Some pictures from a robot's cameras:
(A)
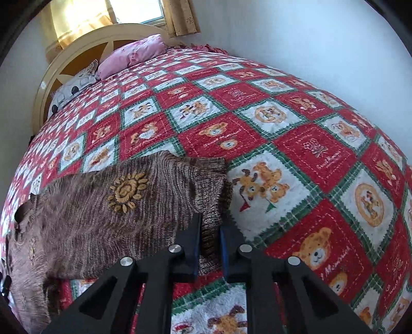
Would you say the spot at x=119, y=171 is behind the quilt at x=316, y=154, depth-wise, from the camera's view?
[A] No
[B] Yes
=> [B] Yes
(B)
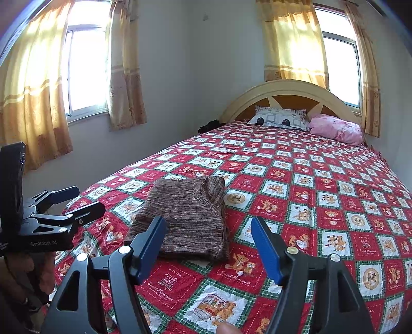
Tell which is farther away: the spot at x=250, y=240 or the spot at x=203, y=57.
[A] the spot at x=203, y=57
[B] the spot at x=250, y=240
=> [A] the spot at x=203, y=57
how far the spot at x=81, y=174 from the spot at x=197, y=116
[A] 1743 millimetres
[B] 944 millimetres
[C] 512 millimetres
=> [A] 1743 millimetres
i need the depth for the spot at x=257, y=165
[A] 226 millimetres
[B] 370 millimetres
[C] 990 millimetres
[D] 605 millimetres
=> [D] 605 millimetres
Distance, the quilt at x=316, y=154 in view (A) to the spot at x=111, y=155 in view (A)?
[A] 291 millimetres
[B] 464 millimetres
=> [A] 291 millimetres
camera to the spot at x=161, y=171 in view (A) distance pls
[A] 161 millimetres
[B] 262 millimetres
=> [A] 161 millimetres
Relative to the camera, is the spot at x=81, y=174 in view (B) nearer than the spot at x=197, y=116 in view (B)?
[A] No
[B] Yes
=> [B] Yes
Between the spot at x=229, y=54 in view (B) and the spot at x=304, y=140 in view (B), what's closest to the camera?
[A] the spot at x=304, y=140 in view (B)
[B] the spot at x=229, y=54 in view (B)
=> [A] the spot at x=304, y=140 in view (B)
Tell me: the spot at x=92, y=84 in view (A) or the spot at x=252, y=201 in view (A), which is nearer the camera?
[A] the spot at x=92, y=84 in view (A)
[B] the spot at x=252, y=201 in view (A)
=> [B] the spot at x=252, y=201 in view (A)
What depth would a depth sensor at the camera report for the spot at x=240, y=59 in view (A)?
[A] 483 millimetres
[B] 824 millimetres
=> [A] 483 millimetres
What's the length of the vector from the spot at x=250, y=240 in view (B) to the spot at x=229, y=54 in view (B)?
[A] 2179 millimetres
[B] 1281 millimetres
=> [A] 2179 millimetres
